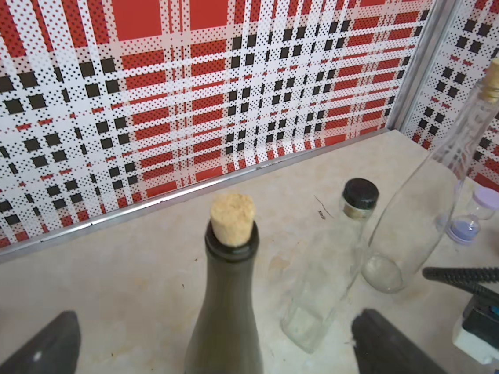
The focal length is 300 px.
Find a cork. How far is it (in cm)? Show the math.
Pixel: (233, 210)
Opposite edges: (210, 216), (253, 223)
Apparent size = sqrt((253 - 210)^2 + (223 - 216)^2) = 44 px
Actual size ≈ 2.1 cm
Distance = focal length * actual size / apparent size = 300 * 2.1 / 44 = 14.3 cm
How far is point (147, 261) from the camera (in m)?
0.512
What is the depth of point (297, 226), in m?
0.570
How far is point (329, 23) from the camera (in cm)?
59.4
